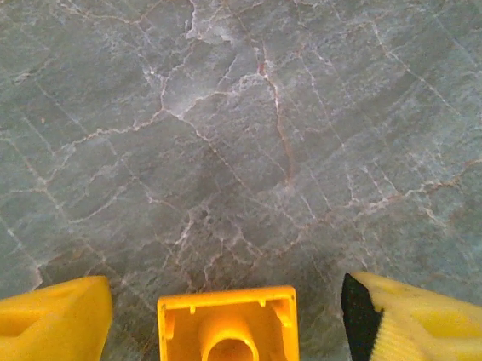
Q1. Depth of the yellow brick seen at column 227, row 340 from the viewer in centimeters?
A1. 8.2 cm

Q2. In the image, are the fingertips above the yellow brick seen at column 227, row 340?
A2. yes

